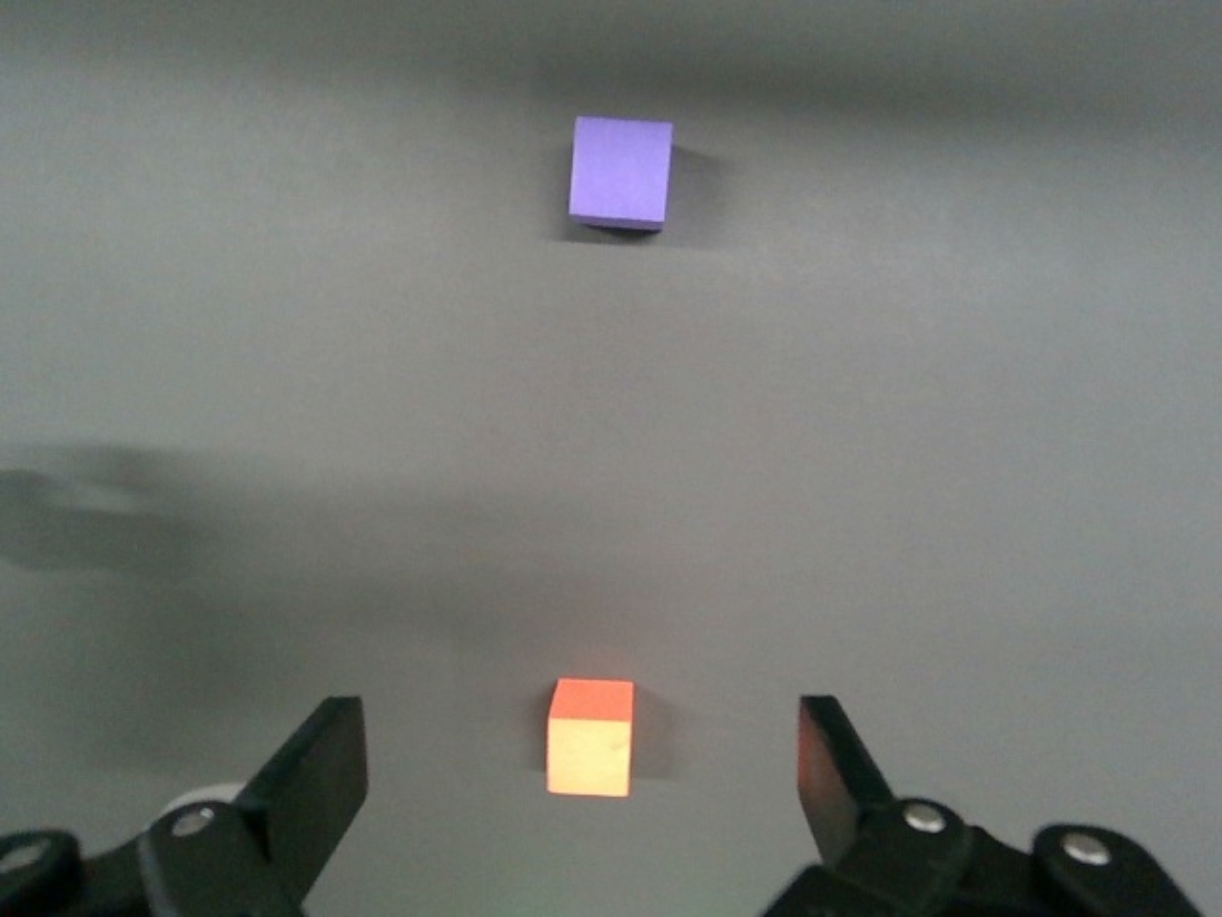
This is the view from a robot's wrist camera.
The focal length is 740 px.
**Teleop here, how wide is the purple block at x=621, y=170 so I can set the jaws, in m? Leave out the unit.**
0.062

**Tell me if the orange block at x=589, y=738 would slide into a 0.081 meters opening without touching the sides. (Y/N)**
Y

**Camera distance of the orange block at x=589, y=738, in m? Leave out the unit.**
0.541

